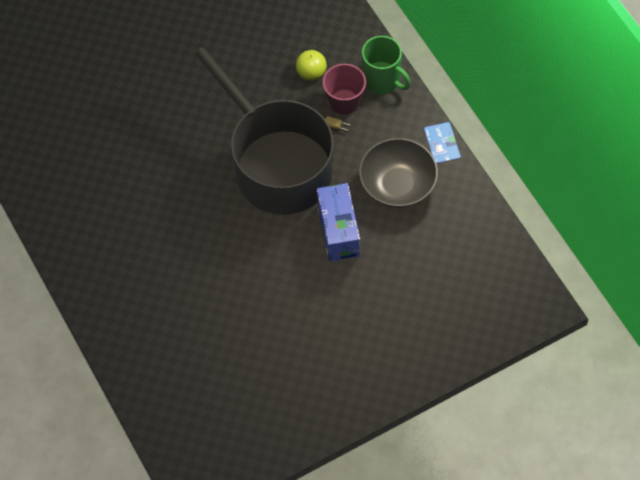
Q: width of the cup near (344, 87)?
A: 0.08 m
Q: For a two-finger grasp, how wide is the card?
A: 0.05 m
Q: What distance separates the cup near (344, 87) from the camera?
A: 3.72 m
